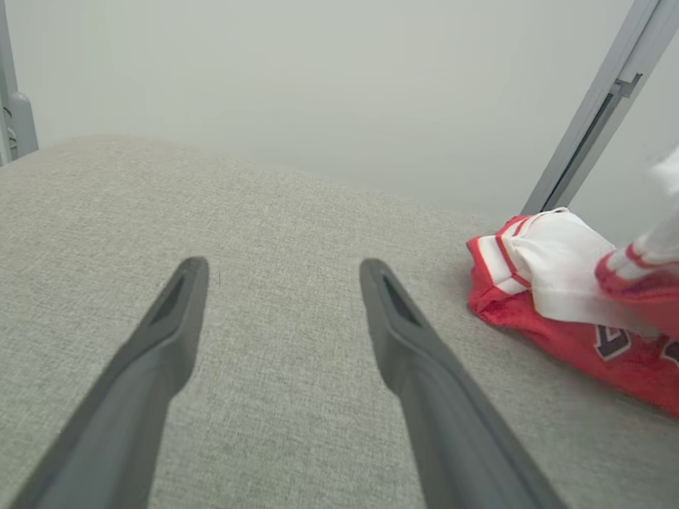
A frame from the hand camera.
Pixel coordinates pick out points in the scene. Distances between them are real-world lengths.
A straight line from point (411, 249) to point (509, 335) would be 94 mm long.
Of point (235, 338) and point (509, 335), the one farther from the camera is point (509, 335).
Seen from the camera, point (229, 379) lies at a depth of 187 mm.
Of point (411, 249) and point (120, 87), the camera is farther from point (120, 87).
